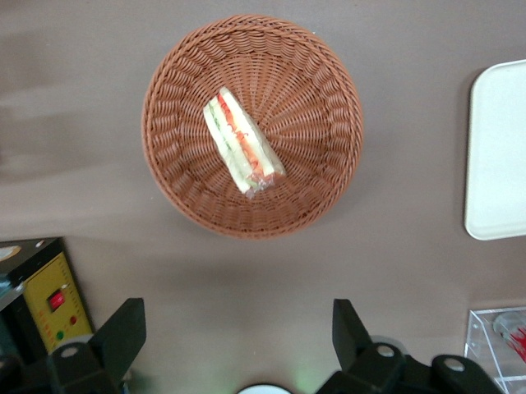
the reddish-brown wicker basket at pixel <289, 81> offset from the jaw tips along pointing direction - 12.0 in
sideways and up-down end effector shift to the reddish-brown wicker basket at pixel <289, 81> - right 1.9 in and up 6.6 in
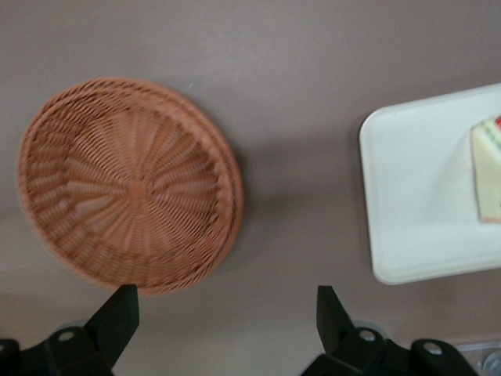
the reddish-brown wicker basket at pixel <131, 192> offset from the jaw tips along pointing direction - 10.9 in
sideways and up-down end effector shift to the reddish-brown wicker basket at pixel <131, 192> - left 6.3 in and up 0.3 in
